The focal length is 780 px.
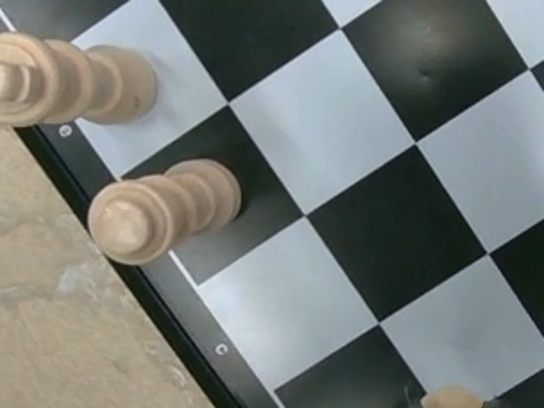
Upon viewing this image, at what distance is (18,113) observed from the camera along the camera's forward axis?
0.502 feet

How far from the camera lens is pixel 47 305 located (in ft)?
0.743

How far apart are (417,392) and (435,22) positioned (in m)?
0.090

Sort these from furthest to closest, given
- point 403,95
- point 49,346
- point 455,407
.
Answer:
1. point 49,346
2. point 403,95
3. point 455,407

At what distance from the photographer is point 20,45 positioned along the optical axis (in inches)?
5.94

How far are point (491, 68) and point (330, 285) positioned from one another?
0.212 feet

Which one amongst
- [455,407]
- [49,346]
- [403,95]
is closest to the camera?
[455,407]

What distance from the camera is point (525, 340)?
0.596 ft

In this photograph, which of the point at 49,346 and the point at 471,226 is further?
the point at 49,346

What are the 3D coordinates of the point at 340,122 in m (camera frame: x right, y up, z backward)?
(0.017, 0.019, -0.185)

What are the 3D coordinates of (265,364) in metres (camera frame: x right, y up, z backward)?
(-0.001, -0.040, -0.197)

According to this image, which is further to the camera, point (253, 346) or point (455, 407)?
point (253, 346)

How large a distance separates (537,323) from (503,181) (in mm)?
36

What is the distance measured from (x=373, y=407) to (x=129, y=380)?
69mm

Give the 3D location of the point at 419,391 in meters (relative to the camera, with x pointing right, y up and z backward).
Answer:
(0.036, -0.046, -0.189)

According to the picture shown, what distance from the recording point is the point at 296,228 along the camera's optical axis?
191mm

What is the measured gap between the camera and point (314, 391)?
19.5 cm

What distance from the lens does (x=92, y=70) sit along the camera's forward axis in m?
0.166

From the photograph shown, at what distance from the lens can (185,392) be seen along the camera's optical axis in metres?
0.221

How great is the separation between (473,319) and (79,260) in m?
0.105

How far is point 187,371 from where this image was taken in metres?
0.220

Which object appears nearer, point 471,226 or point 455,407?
point 455,407
